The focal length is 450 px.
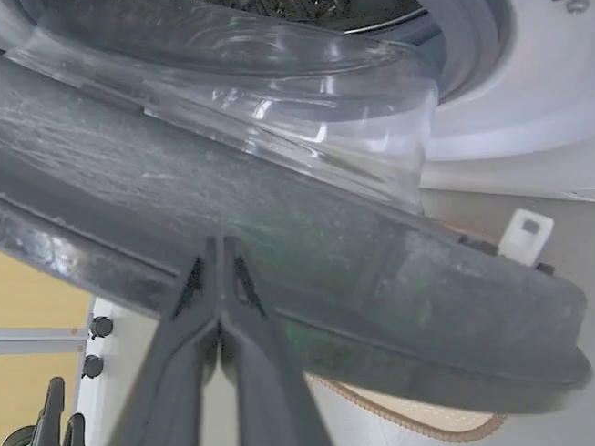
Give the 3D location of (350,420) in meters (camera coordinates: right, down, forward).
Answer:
(0.083, 0.325, 0.761)

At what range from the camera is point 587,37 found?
0.809 feet

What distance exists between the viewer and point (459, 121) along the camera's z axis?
39.9 cm

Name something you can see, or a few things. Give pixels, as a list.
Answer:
- door [139,173]

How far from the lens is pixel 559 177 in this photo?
0.498m

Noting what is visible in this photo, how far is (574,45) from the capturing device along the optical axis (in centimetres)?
25.9

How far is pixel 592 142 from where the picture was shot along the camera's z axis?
1.192ft

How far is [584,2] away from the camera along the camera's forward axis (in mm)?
219

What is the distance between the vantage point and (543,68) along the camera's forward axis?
291mm

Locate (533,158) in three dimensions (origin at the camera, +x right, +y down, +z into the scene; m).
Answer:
(0.208, -0.058, 0.447)

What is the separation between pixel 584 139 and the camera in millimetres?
359
